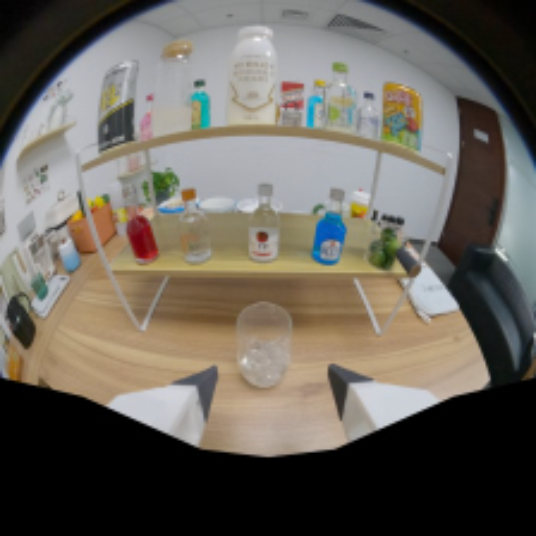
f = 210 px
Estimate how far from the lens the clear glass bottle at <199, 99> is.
approx. 8.8 inches
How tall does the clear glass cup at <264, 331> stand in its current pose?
approx. 5.3 inches
